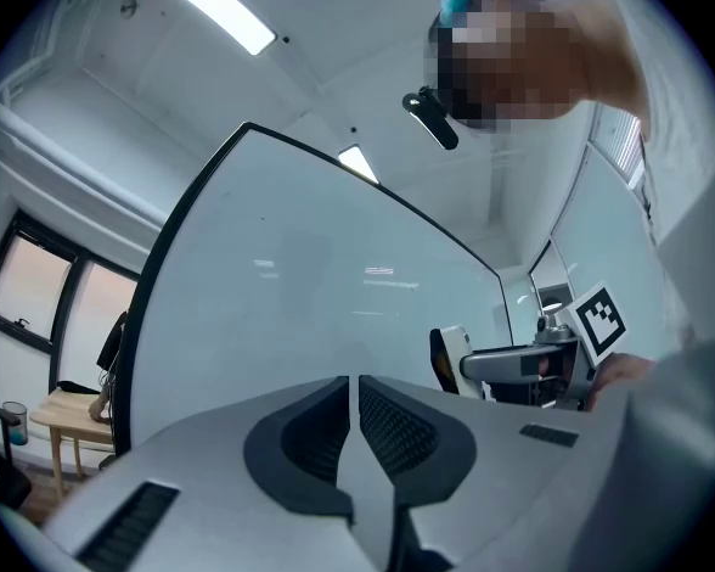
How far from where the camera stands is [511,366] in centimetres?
13.1

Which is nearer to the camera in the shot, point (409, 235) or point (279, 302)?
point (279, 302)

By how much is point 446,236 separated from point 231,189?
0.609 m

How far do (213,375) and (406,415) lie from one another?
199mm

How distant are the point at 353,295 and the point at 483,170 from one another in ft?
9.032

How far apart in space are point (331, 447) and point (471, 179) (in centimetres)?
291.2

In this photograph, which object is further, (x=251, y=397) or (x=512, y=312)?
(x=512, y=312)

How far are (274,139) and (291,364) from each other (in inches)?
16.45

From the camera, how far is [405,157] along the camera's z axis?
1.886 m

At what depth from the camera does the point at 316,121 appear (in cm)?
143.6

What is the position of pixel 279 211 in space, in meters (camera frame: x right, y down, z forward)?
(-0.120, -0.116, 0.260)

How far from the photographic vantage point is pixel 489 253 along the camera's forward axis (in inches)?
105.49

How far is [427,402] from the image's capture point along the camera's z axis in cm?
7.2

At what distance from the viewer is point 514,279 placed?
2.285 metres

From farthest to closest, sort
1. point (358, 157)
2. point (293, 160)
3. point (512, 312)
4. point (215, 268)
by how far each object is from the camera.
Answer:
point (512, 312) → point (358, 157) → point (293, 160) → point (215, 268)

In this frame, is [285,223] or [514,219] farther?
[514,219]

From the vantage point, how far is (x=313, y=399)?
75 millimetres

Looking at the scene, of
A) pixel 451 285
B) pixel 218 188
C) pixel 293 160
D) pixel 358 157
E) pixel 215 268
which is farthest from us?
pixel 358 157

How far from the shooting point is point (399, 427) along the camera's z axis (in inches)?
2.75

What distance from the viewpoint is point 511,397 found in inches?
5.18

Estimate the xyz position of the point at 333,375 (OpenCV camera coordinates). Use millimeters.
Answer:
(-32, 120, 230)

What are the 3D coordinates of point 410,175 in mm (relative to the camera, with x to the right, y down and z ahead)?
(673, -1401, 2100)

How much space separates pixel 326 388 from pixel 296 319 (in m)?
0.153
